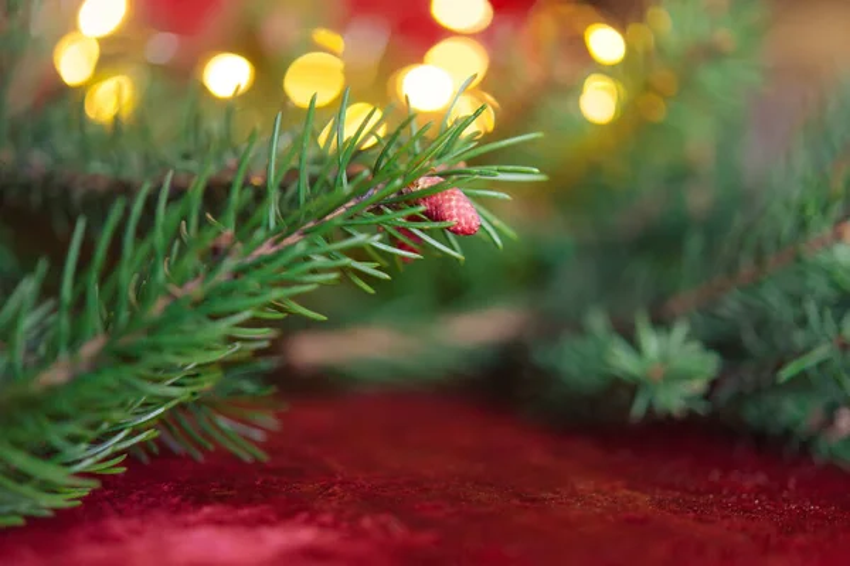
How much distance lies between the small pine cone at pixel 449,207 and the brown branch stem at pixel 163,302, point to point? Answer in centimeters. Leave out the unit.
8
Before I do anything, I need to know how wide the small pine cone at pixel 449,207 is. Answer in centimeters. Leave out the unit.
1
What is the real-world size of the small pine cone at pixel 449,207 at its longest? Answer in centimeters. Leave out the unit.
2
